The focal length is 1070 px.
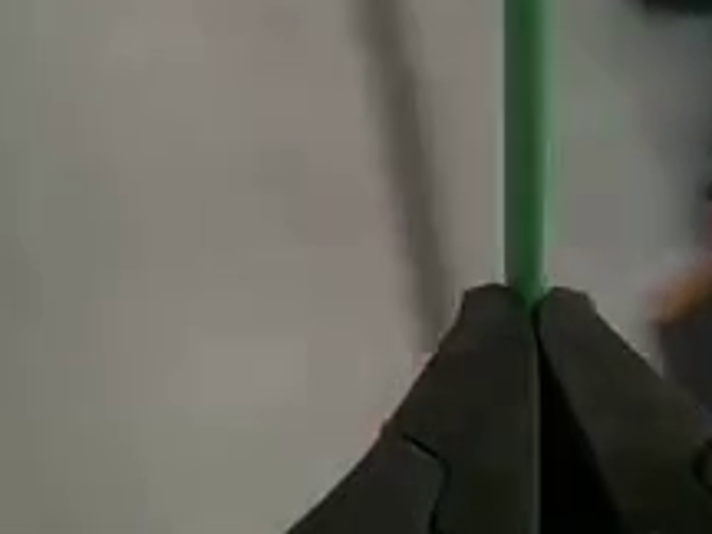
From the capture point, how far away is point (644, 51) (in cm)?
237.1

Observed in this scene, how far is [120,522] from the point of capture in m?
1.275

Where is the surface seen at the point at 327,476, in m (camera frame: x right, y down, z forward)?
(-0.036, 0.288, 1.525)

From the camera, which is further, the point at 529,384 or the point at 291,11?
the point at 291,11

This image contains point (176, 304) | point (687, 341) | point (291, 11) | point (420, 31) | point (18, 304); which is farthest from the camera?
point (687, 341)

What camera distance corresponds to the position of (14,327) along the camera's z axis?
3.882 ft

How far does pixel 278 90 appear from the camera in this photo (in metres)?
1.492

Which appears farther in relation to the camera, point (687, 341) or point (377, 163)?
point (687, 341)

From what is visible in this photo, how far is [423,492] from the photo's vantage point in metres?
0.067

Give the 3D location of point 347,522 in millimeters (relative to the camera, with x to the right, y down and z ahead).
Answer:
(0, 15, 64)

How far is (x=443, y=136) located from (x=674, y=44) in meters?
1.001

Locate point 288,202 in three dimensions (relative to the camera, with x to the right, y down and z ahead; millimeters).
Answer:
(-91, -92, 1490)

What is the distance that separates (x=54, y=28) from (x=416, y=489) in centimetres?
124.8

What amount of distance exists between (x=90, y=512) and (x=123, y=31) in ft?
1.854

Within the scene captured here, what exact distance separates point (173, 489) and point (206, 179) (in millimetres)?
385

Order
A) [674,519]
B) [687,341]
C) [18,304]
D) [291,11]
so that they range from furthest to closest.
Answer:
[687,341] > [291,11] > [18,304] > [674,519]

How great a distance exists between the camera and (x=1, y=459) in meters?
1.167

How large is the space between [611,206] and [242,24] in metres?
1.062

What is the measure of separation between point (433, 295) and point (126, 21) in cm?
68.0

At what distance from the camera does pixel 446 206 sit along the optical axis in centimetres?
176.5

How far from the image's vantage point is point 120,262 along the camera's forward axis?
1285mm

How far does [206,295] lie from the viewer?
1.380 m

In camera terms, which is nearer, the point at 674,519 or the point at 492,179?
the point at 674,519
